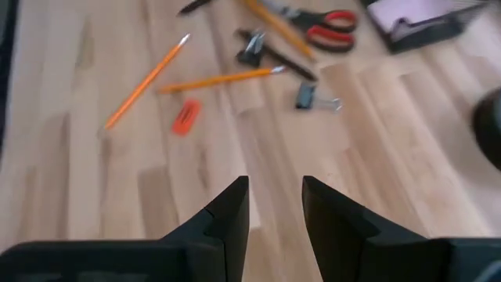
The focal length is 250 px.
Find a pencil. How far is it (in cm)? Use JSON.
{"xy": [138, 91], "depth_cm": 34.8}
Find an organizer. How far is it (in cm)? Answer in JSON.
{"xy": [439, 28], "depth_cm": 32.0}
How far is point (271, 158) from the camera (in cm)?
30.3
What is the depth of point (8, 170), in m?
0.325
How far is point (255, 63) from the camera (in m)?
0.345
